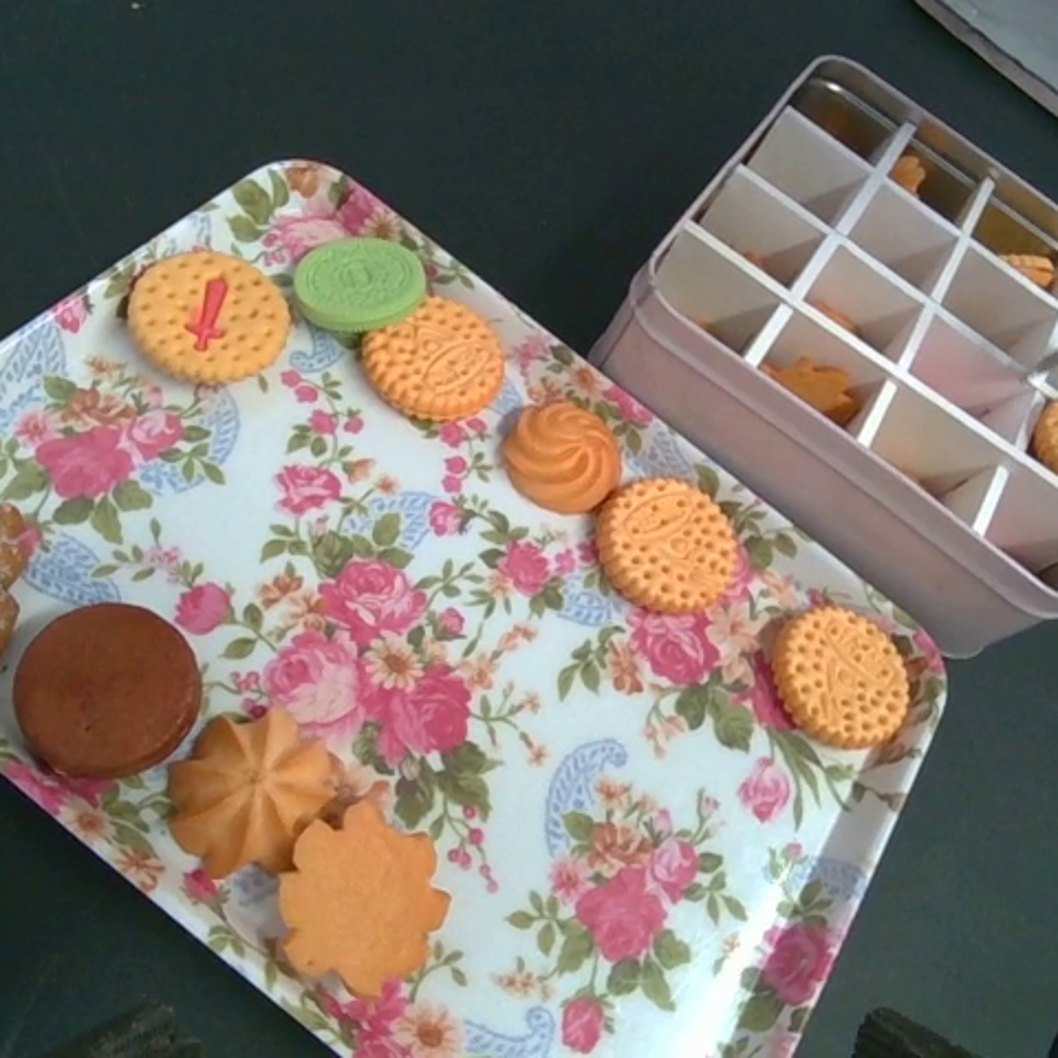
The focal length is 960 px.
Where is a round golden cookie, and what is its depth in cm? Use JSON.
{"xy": [210, 314], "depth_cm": 29.6}
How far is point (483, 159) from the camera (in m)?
0.384
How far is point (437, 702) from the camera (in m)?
0.280
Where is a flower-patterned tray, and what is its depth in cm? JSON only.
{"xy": [657, 832], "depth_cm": 28.3}
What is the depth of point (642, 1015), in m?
0.260
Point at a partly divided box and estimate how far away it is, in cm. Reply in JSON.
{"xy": [805, 177], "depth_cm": 38.2}
